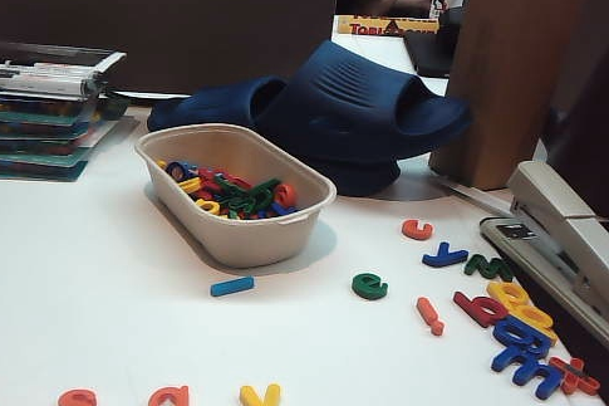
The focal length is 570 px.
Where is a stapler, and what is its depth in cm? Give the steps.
Location: (553, 236)
Edge pixels: (547, 290), (604, 228)
Span in the image = √((604 - 547)² + (290 - 228)²) = 84 px
True span ≈ 5.4 cm
Distance = focal length × true span / span in the image = 570 × 5.4 / 84 = 36.6 cm
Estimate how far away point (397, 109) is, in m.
0.505
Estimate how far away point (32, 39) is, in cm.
67.8
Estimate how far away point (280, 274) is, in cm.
40.9
